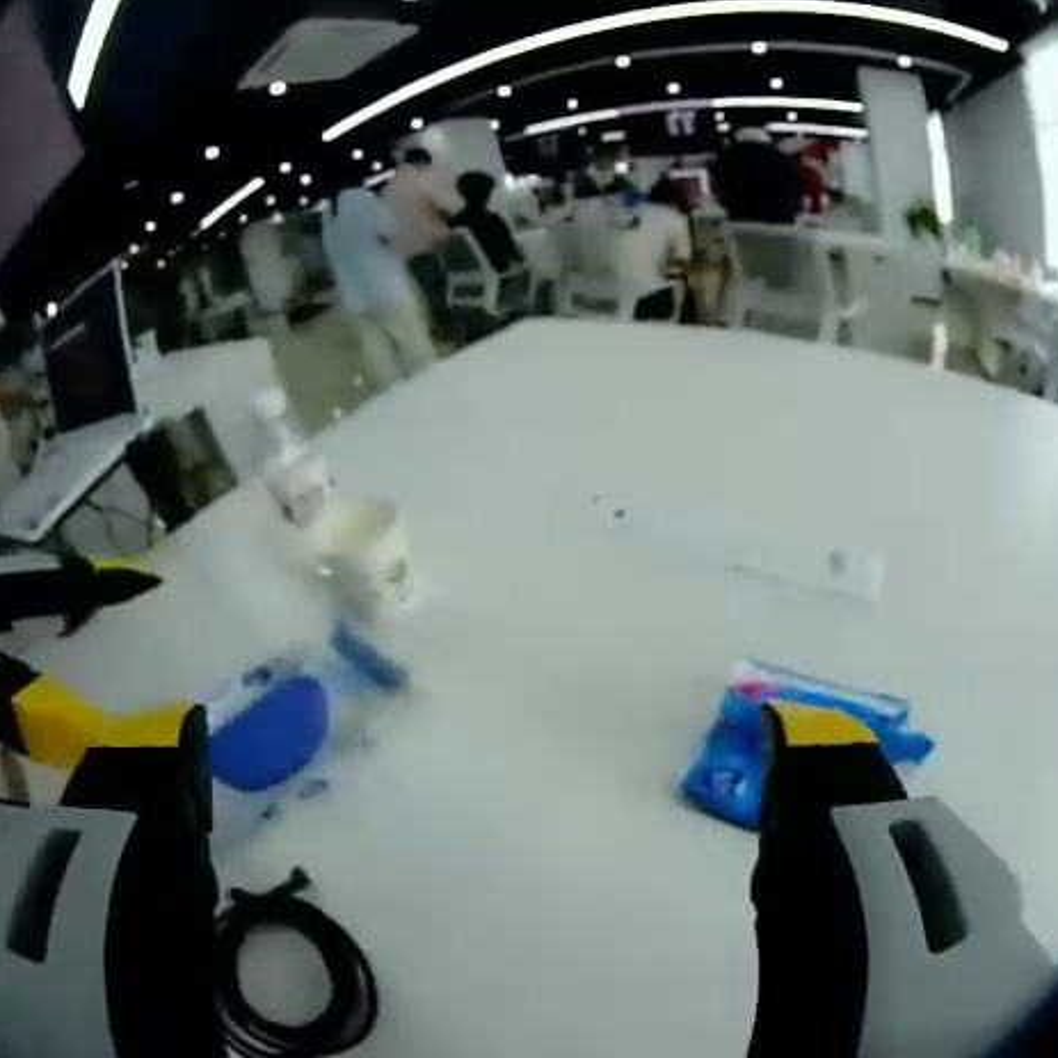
Relative to the blue tissue pack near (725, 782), the paper cup is on the left in the image.
the on-screen vertical direction for getting the paper cup to the blue tissue pack is down
the depth move for the blue tissue pack to reach the paper cup, relative to the camera, is farther
